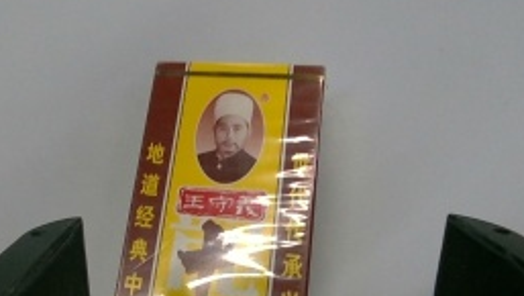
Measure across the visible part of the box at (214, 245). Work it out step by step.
Physical size ≈ 5.8 cm
Edges: (126, 231), (309, 262)
Size in the image = √((309 - 126)² + (262 - 231)²) = 186 px
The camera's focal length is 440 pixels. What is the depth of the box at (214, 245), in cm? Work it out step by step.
Depth = focal length × physical size / size in the image = 440 × 5.8 / 186 = 13.7 cm
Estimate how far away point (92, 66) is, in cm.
18.8
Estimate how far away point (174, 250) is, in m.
0.138
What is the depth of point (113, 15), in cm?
19.3
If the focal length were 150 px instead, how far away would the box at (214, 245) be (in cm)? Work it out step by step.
Depth = focal length × physical size / size in the image = 150 × 5.8 / 186 = 4.7 cm
